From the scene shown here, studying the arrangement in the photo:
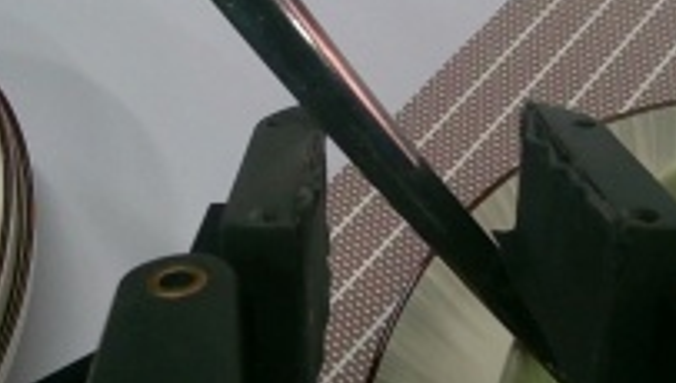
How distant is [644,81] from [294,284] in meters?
0.164

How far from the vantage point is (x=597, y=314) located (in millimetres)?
76

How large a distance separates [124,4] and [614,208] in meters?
0.217

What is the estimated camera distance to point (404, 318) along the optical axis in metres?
0.152

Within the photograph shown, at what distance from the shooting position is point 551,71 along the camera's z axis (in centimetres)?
21.2

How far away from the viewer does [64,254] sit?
20.9 centimetres

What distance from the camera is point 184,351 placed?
6.2 cm

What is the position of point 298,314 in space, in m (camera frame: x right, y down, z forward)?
(-0.004, 0.013, 0.078)

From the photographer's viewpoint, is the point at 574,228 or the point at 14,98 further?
the point at 14,98

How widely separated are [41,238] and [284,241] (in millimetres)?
159

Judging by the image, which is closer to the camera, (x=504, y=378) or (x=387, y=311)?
(x=504, y=378)

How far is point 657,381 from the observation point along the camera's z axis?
0.077 m

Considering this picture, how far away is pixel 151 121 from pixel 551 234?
0.167 m

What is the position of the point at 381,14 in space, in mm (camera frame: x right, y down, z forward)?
(14, -58, 232)

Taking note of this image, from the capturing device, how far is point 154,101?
9.03 inches

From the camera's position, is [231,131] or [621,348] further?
[231,131]

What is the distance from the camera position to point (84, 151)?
22.4cm

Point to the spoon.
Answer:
[324,81]
